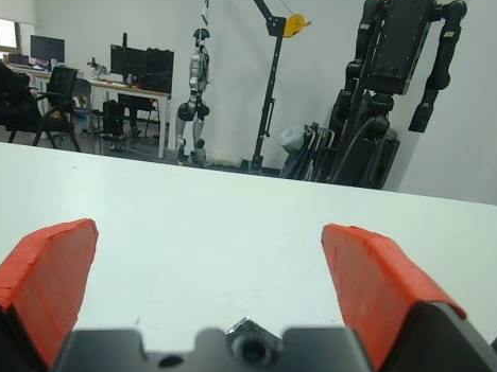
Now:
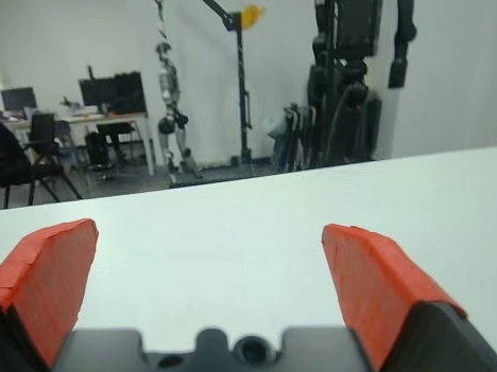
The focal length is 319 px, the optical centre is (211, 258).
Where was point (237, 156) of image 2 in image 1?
[248, 160]
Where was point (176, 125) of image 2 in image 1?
[196, 114]
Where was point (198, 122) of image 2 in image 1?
[218, 117]
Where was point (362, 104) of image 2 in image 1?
[380, 139]
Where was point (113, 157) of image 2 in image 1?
[126, 130]
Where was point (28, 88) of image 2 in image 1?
[59, 40]
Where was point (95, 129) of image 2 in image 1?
[115, 98]
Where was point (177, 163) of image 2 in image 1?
[188, 152]
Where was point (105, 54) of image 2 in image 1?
[144, 26]
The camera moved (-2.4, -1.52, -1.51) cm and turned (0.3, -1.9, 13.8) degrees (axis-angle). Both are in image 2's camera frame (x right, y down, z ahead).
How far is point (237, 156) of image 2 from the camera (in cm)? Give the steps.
In image 1: (248, 160)
Lens distortion: small
Corrected for the turn = (248, 160) rotated by (-0.3, 1.9, -13.8) degrees = (234, 154)
Shift in x = 234 - 237 = -3 px, too small to triangulate
Depth by eye ≈ 319.7 cm
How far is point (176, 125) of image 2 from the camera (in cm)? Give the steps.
In image 1: (196, 114)
Lens distortion: small
Corrected for the turn = (196, 114) rotated by (-0.3, 1.9, -13.8) degrees = (173, 123)
Shift in x = 173 - 176 = -3 px, too small to triangulate
Depth by eye ≈ 265.7 cm
